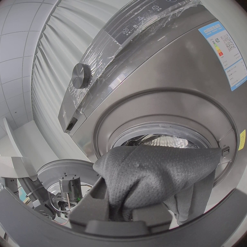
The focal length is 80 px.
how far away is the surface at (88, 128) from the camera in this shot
250 mm

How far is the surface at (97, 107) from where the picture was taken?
193 mm

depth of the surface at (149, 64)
112 mm

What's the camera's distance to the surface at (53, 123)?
1586 mm

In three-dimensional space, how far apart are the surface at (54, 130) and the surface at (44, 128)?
1050 mm

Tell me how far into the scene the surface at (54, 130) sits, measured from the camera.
1740 mm

